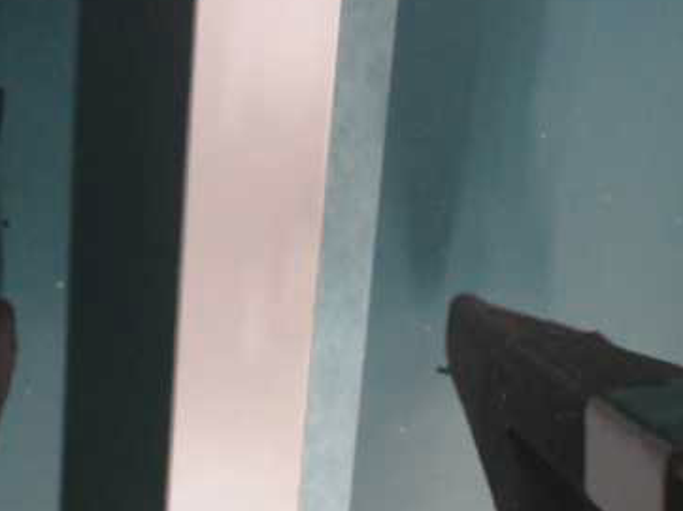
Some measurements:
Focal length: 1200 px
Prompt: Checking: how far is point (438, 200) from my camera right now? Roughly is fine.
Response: 17 cm

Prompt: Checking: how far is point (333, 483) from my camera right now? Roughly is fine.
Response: 18 cm

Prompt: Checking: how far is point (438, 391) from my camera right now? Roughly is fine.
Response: 18 cm

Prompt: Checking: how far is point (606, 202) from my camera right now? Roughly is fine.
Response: 18 cm

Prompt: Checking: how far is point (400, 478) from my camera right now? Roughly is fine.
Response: 18 cm

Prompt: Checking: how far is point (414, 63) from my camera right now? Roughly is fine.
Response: 17 cm

